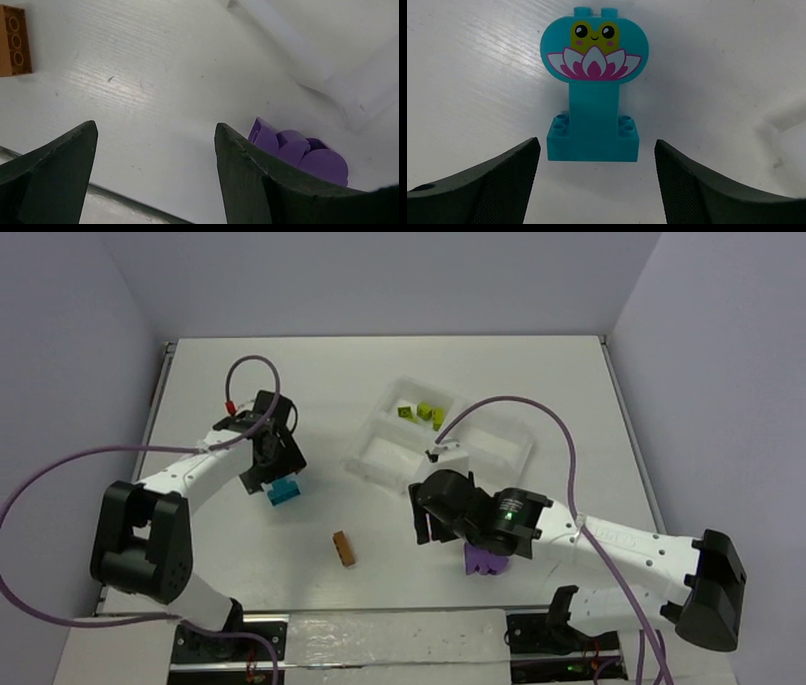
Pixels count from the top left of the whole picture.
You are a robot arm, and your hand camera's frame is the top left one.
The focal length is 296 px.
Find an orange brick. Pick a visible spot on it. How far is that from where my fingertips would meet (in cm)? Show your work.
Where the fingertips would meet: at (153, 130), depth: about 14.9 cm
Orange brick: at (8, 39), depth: about 26.6 cm
Forward = object depth - fingertip depth = 26.6 - 14.9 = 11.7 cm
Right of the fingertips: about -13.7 cm
Down from the fingertips: about -6.7 cm
Distance = sqrt(forward^2 + right^2 + down^2) = sqrt(11.7^2 + (-13.7)^2 + (-6.7)^2) = 19.2 cm
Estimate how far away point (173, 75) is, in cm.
26.9
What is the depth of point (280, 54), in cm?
25.1
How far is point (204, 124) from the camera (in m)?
0.27
